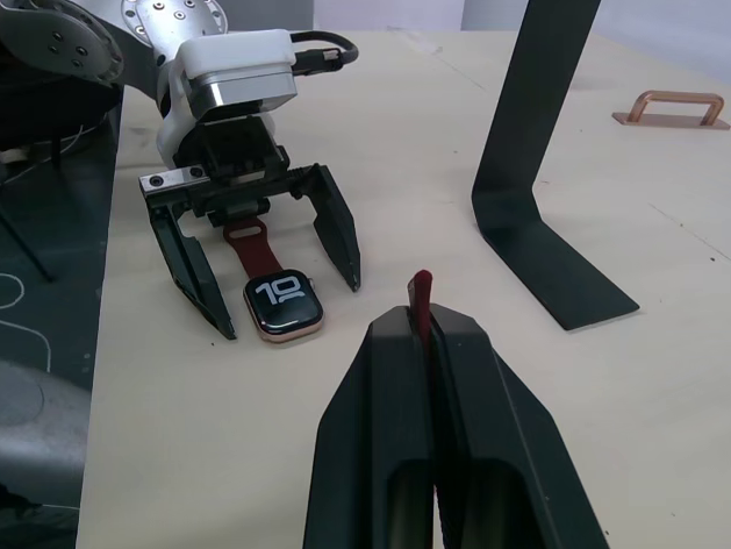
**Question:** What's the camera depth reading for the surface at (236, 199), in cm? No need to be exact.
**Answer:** Around 26 centimeters.

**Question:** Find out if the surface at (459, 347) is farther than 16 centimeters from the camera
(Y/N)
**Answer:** N.

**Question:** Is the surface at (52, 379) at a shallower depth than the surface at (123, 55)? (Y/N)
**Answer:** N.

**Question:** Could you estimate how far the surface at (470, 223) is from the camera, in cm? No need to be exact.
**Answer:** Around 33 centimeters.

